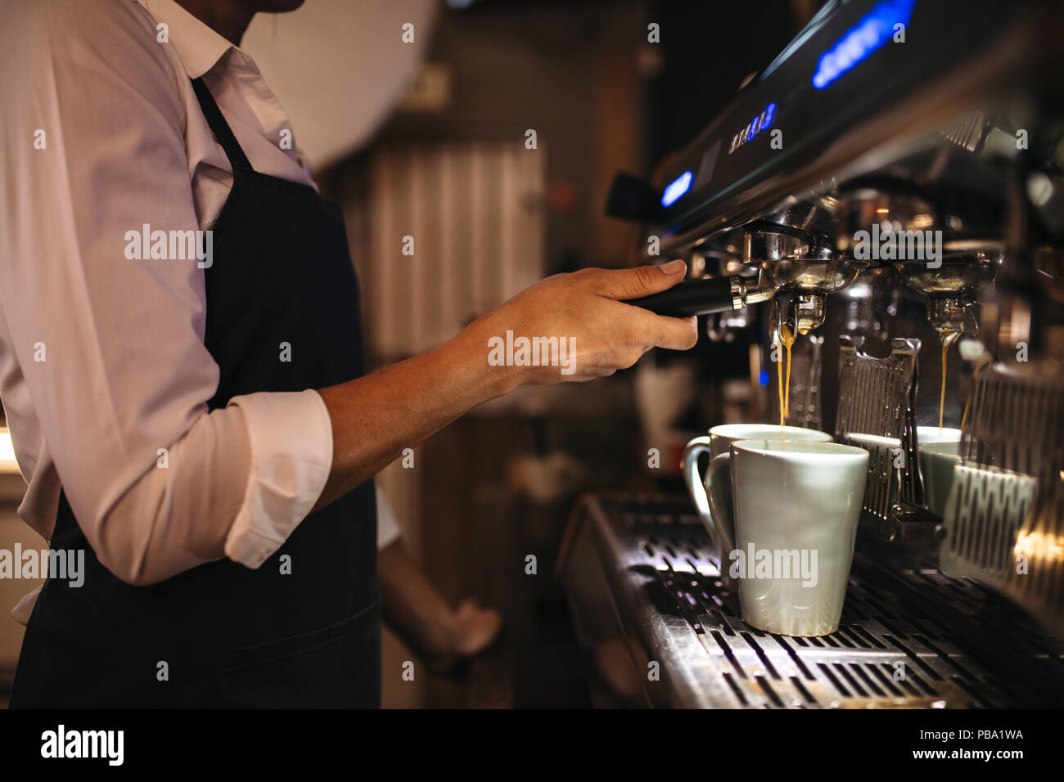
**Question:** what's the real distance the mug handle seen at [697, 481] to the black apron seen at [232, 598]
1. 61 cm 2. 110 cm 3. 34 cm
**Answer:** 3.

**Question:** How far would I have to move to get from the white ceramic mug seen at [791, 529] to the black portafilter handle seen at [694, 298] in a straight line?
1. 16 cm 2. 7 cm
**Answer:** 1.

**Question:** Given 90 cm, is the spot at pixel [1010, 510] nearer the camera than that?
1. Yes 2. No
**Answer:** 1.

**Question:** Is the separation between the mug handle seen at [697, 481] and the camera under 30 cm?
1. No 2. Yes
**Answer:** 1.

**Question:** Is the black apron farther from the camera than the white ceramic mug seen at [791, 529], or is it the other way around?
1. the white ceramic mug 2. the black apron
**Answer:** 2.

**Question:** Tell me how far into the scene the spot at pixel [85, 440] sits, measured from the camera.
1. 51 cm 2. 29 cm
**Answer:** 1.

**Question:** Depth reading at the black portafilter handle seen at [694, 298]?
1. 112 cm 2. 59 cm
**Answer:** 2.

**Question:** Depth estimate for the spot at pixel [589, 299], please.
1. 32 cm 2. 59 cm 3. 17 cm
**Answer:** 2.

